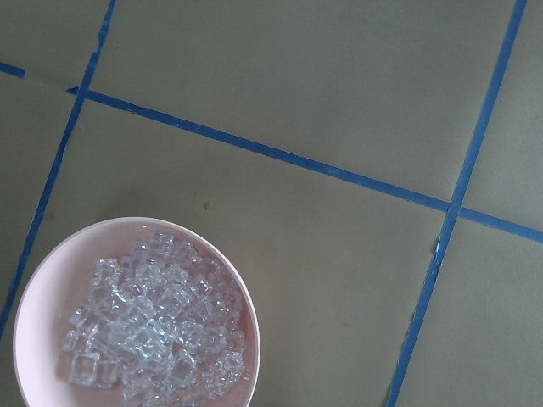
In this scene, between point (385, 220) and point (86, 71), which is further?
point (86, 71)

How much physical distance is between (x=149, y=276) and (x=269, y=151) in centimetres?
16.8

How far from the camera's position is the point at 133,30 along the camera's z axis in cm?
42.1

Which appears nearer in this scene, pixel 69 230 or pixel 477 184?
pixel 477 184

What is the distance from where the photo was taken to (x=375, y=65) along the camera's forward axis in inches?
15.46

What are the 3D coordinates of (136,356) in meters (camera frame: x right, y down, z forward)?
(-0.125, 0.141, 0.359)

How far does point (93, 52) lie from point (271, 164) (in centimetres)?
23.1

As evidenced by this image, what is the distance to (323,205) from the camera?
39.2 cm

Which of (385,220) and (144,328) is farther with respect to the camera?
(385,220)

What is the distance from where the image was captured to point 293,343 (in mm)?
388

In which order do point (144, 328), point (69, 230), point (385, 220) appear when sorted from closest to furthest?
point (144, 328), point (385, 220), point (69, 230)

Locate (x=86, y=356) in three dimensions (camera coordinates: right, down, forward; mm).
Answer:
(-170, 141, 359)

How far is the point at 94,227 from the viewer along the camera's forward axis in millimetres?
316

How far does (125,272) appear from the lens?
36.8cm

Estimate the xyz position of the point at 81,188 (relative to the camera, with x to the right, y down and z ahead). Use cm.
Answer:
(-20.3, -1.5, 41.8)

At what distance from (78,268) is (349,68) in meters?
0.323

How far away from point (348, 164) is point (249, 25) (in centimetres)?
17.7

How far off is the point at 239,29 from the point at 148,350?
33.0 cm

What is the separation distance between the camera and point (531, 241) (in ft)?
1.214

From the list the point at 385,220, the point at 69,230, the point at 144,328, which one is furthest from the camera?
the point at 69,230

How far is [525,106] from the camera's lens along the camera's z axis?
37.6cm

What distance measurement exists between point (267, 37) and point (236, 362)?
1.048ft

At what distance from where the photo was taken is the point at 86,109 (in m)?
0.422
